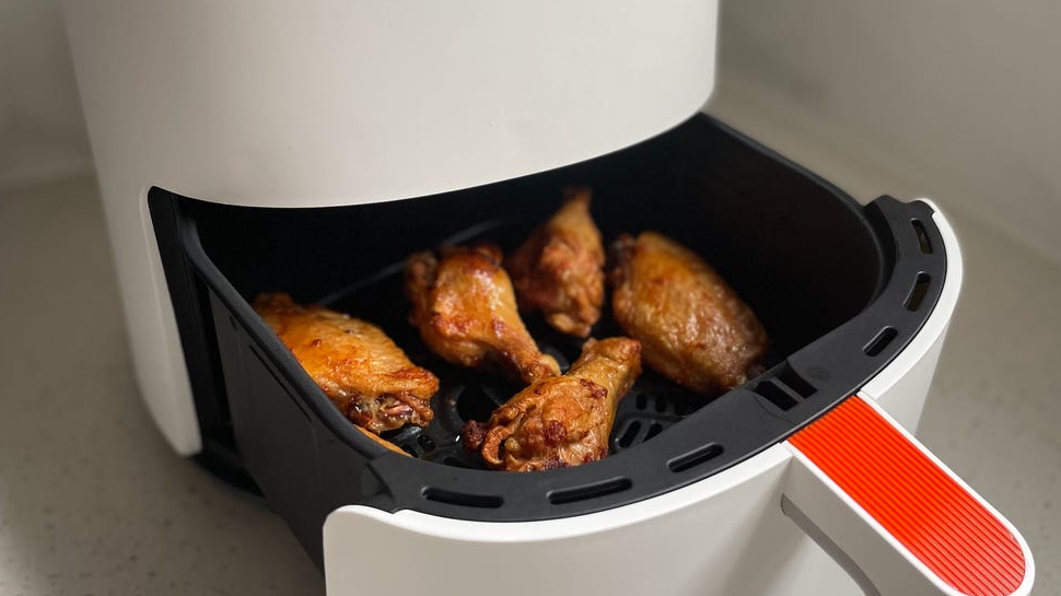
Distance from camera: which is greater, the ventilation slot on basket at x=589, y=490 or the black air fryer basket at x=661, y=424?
black air fryer basket
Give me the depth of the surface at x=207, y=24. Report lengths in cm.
54.8
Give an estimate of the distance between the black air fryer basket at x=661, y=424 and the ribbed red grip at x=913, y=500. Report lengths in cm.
15.6
